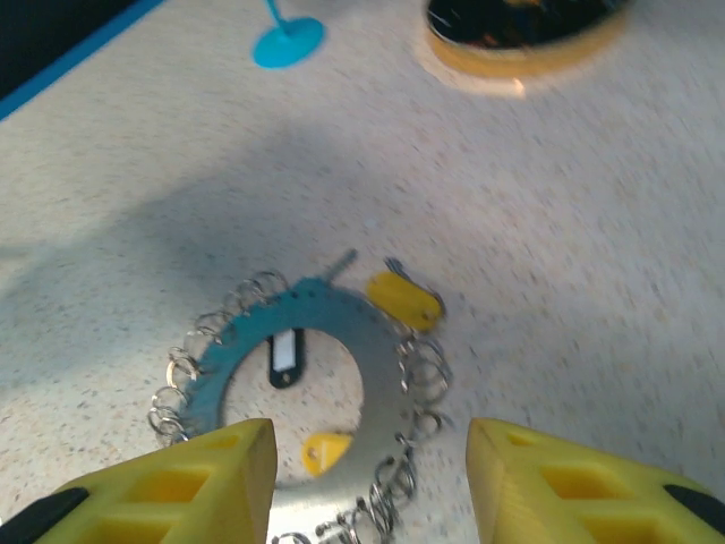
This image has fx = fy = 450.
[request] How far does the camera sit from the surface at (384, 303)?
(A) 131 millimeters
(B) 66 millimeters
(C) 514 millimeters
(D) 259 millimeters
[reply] (D)
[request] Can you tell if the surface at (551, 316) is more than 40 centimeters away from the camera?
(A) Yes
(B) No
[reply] (B)
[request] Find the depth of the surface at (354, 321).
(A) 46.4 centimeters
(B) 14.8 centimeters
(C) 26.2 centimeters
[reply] (C)
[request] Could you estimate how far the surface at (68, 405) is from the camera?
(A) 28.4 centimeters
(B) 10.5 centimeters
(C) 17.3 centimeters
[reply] (A)
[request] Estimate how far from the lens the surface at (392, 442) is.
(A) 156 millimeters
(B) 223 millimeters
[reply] (B)
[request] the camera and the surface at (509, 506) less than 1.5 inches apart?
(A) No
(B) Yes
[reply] (A)
